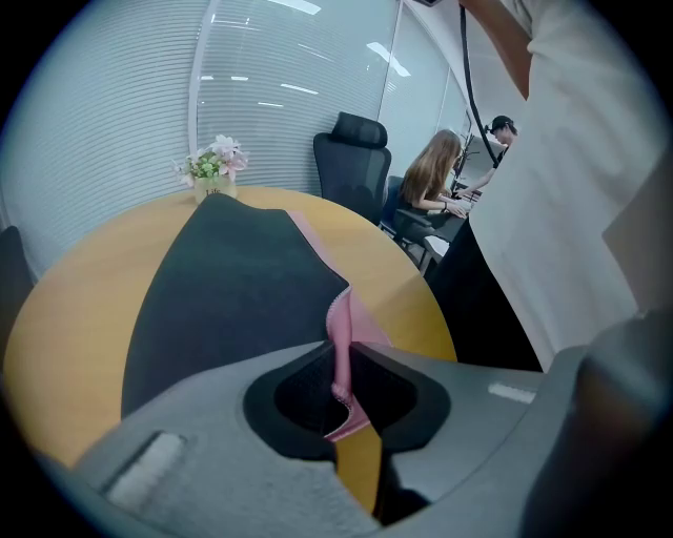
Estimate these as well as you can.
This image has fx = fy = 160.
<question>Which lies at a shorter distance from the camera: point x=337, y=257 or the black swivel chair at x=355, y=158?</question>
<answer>Point x=337, y=257.</answer>
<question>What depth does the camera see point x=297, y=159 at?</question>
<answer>0.756 m.</answer>
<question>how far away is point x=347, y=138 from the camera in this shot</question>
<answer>0.758 m.</answer>
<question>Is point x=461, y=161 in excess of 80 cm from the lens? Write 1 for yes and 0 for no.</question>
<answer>1</answer>
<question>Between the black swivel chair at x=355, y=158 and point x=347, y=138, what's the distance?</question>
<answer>0.128 m.</answer>
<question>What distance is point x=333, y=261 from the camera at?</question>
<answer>0.235 m.</answer>
